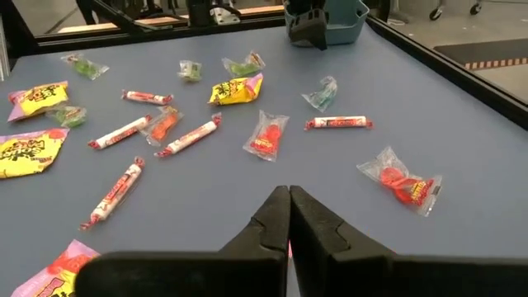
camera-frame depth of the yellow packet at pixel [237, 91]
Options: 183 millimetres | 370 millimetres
370 millimetres
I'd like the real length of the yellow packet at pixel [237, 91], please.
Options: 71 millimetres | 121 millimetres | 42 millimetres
71 millimetres
